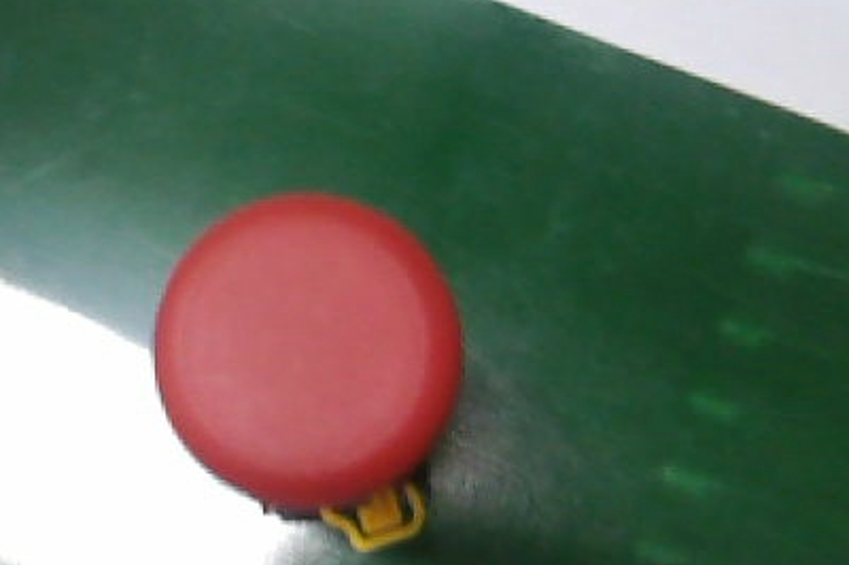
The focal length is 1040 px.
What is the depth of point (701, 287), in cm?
19.9
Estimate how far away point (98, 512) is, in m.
0.199
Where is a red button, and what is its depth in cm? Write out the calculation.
Position in the image: (308, 332)
Edges: (198, 240), (421, 462)
Size in pixels = √((421 - 198)² + (462 - 240)²) = 315 px
True size ≈ 4.0 cm
Distance = focal length · true size / size in pixels = 1040 · 4.0 / 315 = 13.2 cm
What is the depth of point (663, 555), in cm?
19.2
